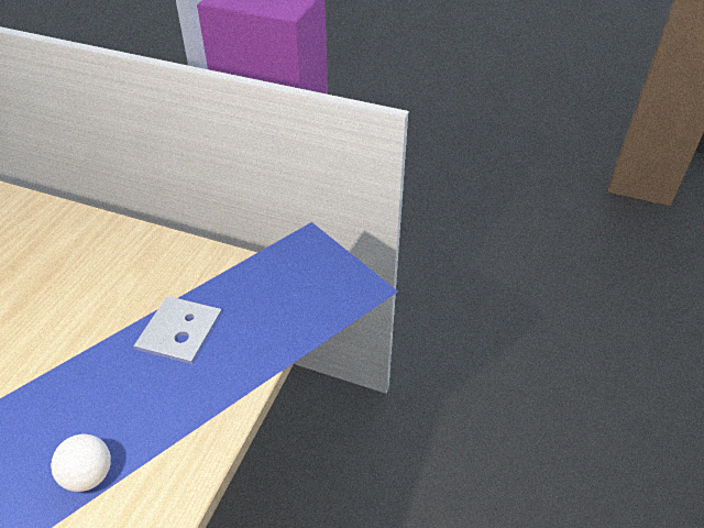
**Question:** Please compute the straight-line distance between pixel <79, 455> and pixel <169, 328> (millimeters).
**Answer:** 247 mm

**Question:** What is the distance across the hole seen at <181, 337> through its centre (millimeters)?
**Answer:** 21 mm

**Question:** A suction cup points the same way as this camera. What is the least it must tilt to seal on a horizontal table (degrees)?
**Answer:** 44°

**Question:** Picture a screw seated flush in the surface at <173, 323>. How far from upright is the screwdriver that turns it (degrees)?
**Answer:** 0°

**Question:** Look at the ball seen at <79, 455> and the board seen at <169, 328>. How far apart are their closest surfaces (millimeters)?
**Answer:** 159 mm

